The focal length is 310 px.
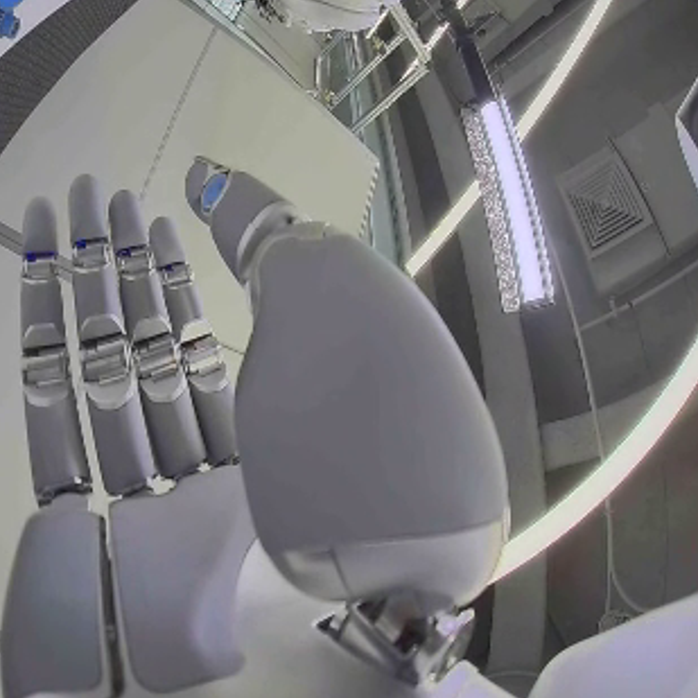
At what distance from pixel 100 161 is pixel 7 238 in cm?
44.8

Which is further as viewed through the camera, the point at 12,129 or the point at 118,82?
the point at 118,82

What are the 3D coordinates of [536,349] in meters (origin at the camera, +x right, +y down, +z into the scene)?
(1.453, 0.048, 2.225)

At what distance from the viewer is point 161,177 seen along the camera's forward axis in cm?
92.6

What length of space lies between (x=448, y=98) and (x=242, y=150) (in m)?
2.477

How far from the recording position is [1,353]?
0.655m

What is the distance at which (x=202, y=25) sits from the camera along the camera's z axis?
840 mm

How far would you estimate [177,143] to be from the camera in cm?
92.6

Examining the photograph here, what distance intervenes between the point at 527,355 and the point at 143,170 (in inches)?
103.56

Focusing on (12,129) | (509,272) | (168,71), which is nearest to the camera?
(12,129)

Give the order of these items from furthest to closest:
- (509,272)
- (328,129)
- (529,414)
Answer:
(529,414), (328,129), (509,272)

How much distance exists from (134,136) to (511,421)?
2768mm

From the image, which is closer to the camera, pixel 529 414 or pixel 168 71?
pixel 168 71

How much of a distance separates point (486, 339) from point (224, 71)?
2365mm

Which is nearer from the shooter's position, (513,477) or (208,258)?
(208,258)

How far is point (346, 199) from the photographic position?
4.820 feet

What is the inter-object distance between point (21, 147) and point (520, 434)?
10.529 ft

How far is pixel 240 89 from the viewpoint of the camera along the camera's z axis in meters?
1.013

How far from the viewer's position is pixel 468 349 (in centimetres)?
249.9

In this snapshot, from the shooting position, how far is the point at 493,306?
2423 millimetres

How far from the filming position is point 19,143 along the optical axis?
0.542m

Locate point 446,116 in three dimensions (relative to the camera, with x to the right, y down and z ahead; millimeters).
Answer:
(1051, -1738, 2625)

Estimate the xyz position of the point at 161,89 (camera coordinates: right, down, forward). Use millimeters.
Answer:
(-684, -795, 829)
